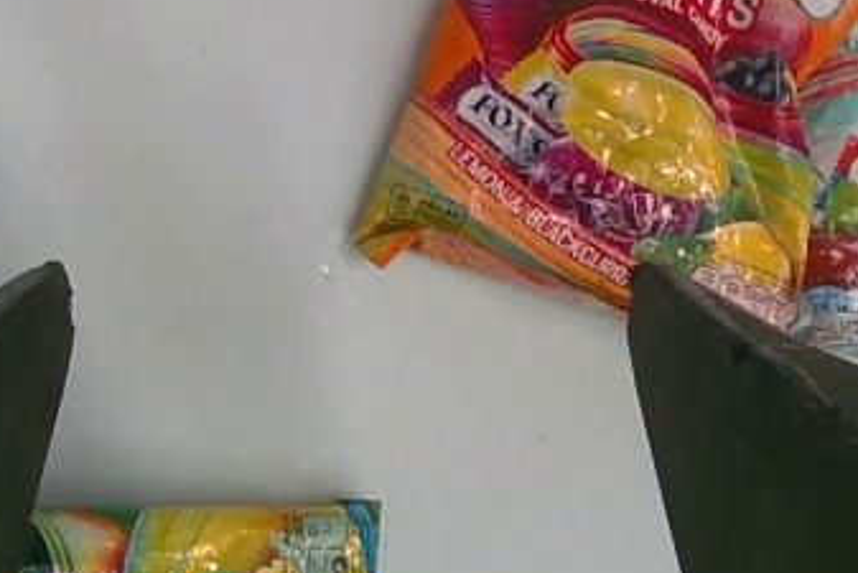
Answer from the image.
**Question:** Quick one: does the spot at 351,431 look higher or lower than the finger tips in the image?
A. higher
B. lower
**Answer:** B. lower

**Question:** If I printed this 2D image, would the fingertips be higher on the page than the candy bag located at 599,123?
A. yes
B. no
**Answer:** B. no

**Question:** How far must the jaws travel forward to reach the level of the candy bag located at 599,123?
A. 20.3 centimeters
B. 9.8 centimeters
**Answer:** B. 9.8 centimeters

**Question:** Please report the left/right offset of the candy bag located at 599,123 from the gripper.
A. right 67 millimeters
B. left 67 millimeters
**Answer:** A. right 67 millimeters

